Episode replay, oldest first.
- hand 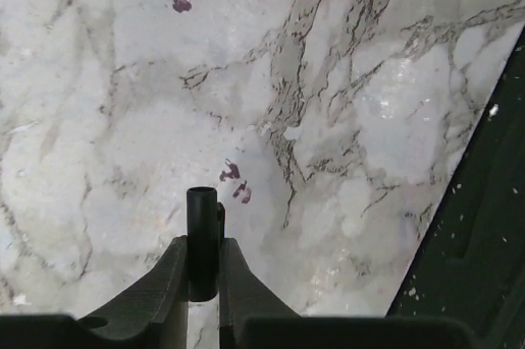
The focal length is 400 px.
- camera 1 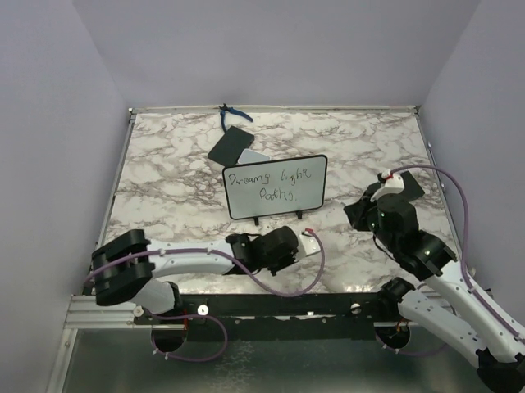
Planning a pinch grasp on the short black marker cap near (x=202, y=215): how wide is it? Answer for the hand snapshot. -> roughly 0.5 inches
